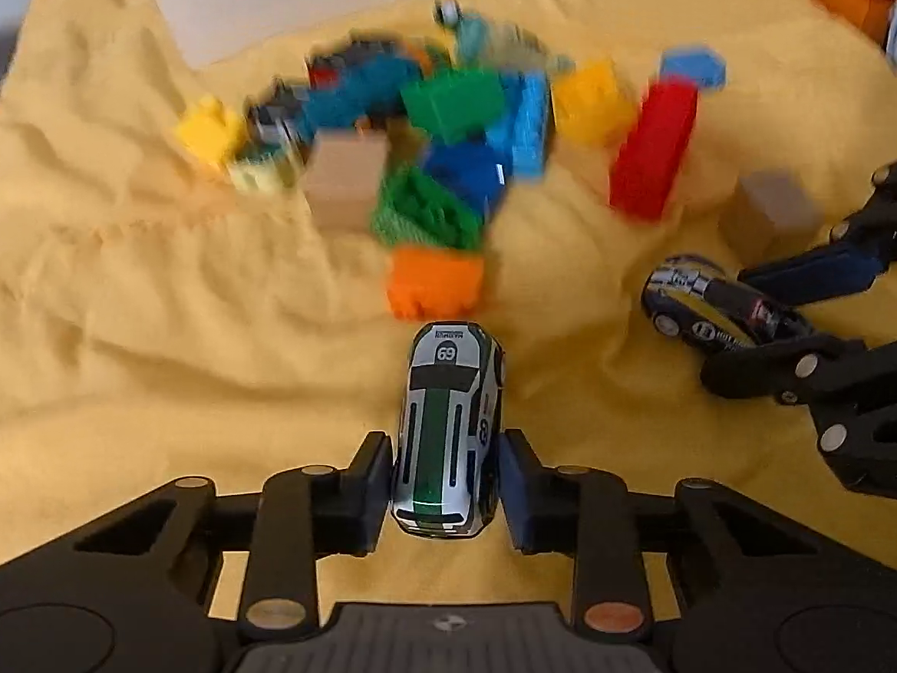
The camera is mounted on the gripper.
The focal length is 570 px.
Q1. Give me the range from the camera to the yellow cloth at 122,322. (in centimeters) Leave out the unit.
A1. 19.6

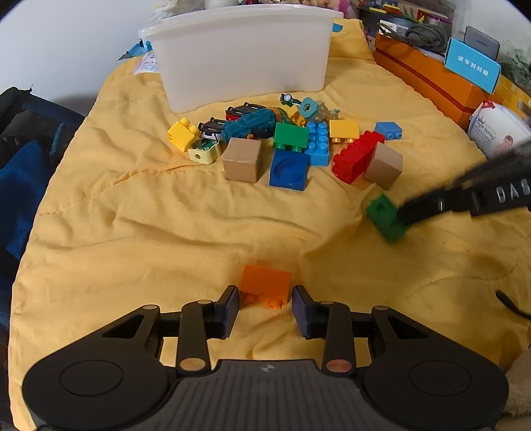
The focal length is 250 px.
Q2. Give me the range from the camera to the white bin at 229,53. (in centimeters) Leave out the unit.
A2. 24.7

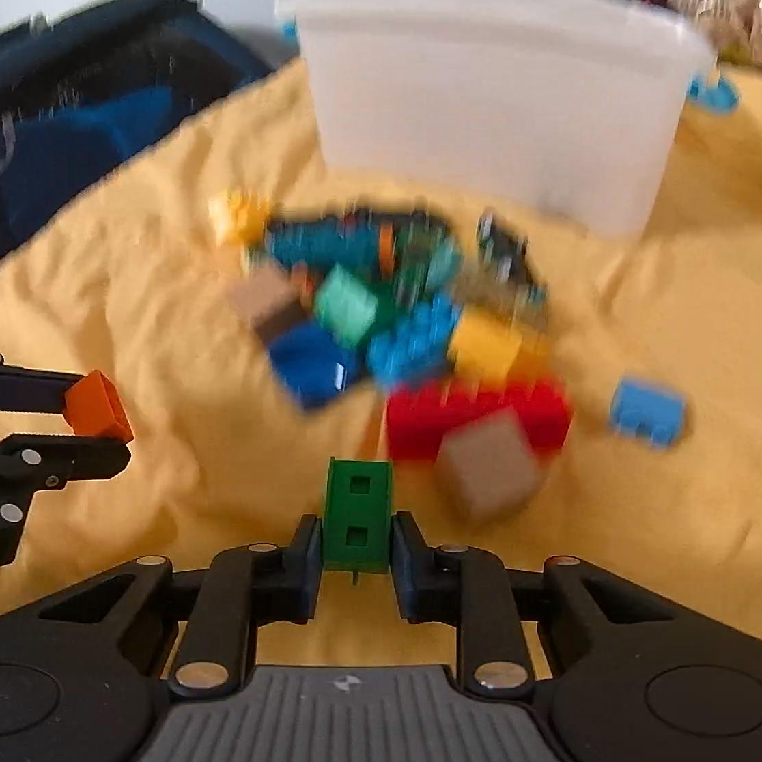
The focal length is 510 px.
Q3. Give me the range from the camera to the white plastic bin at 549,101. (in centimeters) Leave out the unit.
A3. 22.0

